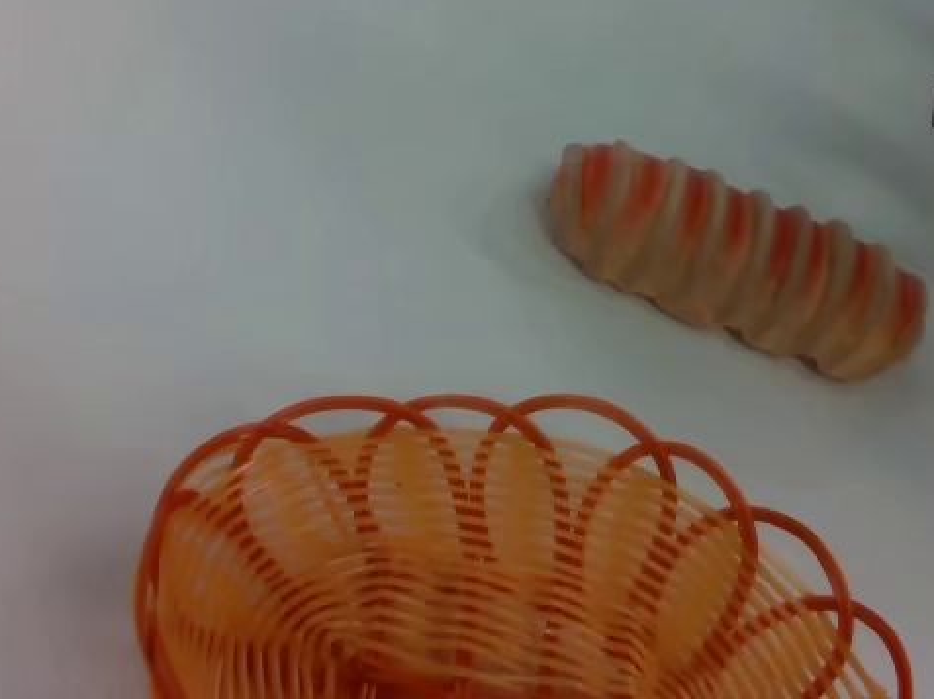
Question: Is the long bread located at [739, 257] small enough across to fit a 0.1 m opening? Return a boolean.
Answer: true

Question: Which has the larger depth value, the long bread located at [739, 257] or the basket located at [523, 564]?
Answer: the long bread

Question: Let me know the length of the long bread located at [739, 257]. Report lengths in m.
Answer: 0.136 m

